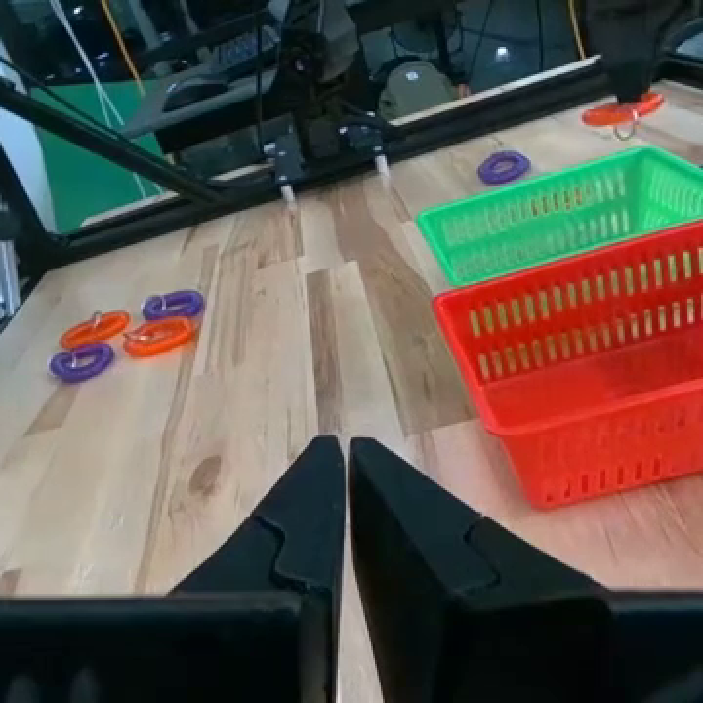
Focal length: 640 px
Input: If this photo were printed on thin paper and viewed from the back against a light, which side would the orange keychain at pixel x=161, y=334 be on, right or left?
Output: Right
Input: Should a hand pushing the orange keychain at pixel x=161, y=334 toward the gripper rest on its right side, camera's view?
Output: No
